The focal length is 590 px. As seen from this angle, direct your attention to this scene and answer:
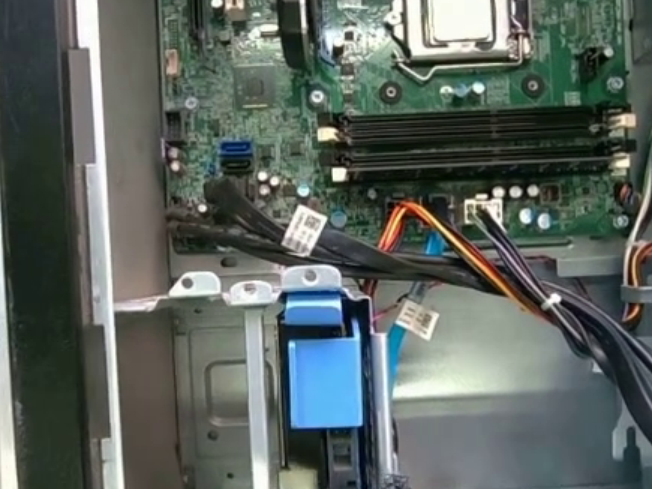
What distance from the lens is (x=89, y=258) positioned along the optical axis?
0.533ft

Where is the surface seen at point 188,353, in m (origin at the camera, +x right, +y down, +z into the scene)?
(-0.076, 0.060, 0.325)

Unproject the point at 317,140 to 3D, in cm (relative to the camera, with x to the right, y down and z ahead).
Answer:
(-0.5, -5.5, 31.8)

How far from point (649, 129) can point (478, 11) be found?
4.45 inches

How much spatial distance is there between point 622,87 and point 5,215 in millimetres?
301

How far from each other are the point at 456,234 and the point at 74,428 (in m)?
0.18

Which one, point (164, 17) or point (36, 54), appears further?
point (164, 17)

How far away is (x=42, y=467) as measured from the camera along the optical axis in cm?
15.3

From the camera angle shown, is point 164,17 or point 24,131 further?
point 164,17

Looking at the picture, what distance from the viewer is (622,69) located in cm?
32.1

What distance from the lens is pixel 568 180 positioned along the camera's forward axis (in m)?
0.32

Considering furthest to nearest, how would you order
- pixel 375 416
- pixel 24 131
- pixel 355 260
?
pixel 355 260
pixel 375 416
pixel 24 131

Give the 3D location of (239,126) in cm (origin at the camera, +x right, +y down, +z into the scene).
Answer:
(-4.6, -6.2, 31.7)

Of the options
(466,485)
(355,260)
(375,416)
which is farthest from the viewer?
(466,485)

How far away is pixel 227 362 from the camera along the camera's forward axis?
12.80 inches

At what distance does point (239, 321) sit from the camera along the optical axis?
0.33m

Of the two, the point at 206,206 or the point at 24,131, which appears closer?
the point at 24,131

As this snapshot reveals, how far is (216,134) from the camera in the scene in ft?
1.03

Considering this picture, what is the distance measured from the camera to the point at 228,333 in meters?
0.33

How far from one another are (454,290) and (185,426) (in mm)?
168

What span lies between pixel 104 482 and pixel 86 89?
0.11 m

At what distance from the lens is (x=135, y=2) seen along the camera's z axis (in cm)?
28.5

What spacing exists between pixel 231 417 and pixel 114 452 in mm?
167
